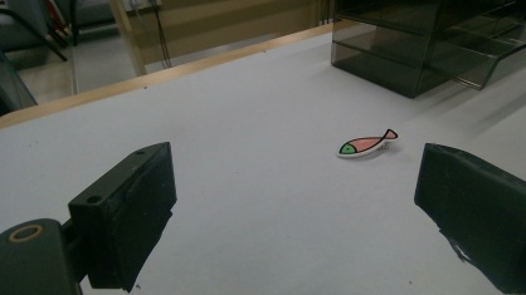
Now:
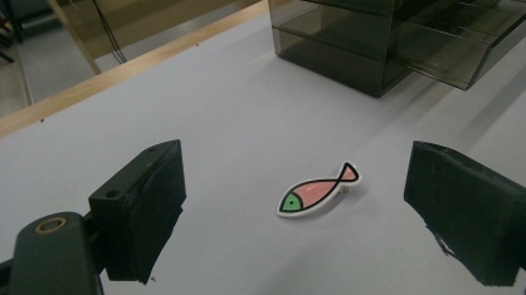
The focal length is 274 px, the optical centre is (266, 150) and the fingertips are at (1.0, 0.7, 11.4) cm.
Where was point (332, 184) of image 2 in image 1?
[378, 140]
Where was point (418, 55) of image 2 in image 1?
[449, 67]
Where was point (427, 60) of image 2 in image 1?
[459, 73]
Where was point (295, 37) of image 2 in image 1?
[349, 50]
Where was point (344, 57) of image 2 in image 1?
[388, 66]
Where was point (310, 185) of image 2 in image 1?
[361, 140]
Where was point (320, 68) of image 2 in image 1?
[366, 75]
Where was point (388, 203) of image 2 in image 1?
[416, 158]
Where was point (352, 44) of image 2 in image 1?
[397, 56]
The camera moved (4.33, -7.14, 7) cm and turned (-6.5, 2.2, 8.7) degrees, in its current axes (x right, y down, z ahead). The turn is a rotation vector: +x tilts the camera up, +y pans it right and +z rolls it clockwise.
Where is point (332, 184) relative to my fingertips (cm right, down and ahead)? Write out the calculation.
Same point in image 1: (378, 140)
Lens distortion: small
With the camera's turn undone = (378, 140) rotated by (6.5, -2.2, -8.7) degrees = (362, 93)
Parallax in y = 93 - 184 = -91 px
Pixels from centre = 93 - 150 = -57 px
Depth = (focal length × move down - pixels from centre × move ahead) / parallax = (274 × (-7.14) - (-57) × 7) / (-91) = (-1956.36 - (-399)) / (-91) = -1557.36 / (-91) = 17.1 cm
Right of the camera = (x - centre x) × depth / focal length = (332 - 266) × 17.1 / 274 = 4.1 cm
Down from the camera = (y - centre y) × depth / focal length = (184 - 150) × 17.1 / 274 = 2.1 cm
From the fingertips = (right, down, depth) - fingertips = (4.1, 2.1, 17.1) - (1.0, 0.7, 11.4) = (3.1, 1.4, 5.7) cm
If I closed now, would that point be between the fingertips? no
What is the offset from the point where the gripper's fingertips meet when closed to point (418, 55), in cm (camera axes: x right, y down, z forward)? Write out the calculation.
Same point in image 1: (449, 67)
Lens distortion: small
With the camera's turn undone = (449, 67) rotated by (6.5, -2.2, -8.7) degrees = (425, 7)
Parallax in y = 7 - 55 = -48 px
Pixels from centre = 7 - 150 = -143 px
Depth = (focal length × move down - pixels from centre × move ahead) / parallax = (274 × (-7.14) - (-143) × 7) / (-48) = (-1956.36 - (-1001)) / (-48) = -955.36 / (-48) = 19.9 cm
Right of the camera = (x - centre x) × depth / focal length = (418 - 266) × 19.9 / 274 = 11.0 cm
Down from the camera = (y - centre y) × depth / focal length = (55 - 150) × 19.9 / 274 = -6.9 cm
From the fingertips = (right, down, depth) - fingertips = (11.0, -6.9, 19.9) - (1.0, 0.7, 11.4) = (10.0, -7.6, 8.5) cm
If I closed now, would that point be between the fingertips? no
